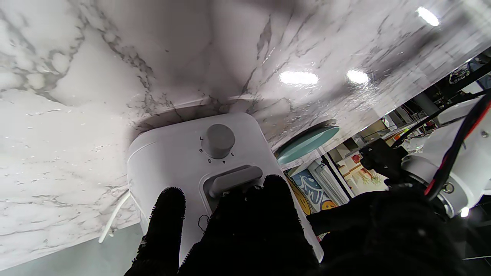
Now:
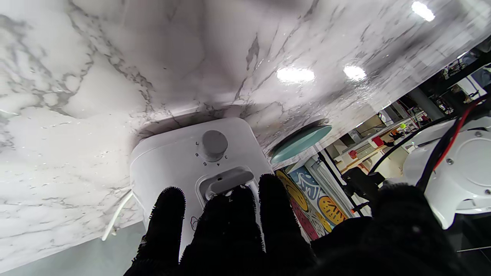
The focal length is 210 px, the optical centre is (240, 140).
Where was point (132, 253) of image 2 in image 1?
[132, 254]
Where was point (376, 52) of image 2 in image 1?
[391, 48]
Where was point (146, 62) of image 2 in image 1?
[146, 42]
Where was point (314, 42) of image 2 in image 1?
[330, 31]
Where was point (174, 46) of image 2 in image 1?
[178, 24]
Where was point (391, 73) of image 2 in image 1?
[403, 73]
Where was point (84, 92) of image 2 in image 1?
[75, 74]
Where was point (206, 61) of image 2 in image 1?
[213, 45]
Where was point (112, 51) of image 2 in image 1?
[107, 26]
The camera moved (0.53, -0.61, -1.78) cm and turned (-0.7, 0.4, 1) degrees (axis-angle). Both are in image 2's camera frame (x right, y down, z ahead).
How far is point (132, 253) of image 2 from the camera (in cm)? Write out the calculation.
Match in image 1: (132, 254)
Lens distortion: small
Corrected for the turn = (132, 254) rotated by (0.7, -0.4, -1) degrees = (133, 253)
Shift in x = 133 − 132 = 1 px, too small to triangulate
Estimated depth ≈ 75.7 cm
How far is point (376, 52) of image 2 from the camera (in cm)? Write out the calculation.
Match in image 1: (391, 48)
Lens distortion: small
Corrected for the turn = (391, 48) rotated by (0.7, -0.4, -1) degrees = (388, 43)
Shift in x = 388 − 376 = 12 px
Pixels from centre = 388 − 240 = 148 px
Depth = (focal length × move right − pixels from centre × move ahead) ÷ shift = (210 × 0.53 − 148 × (-1.78)) ÷ 12 = (111.3 − (-263.44)) ÷ 12 = 374.74 ÷ 12 = 31.2 cm
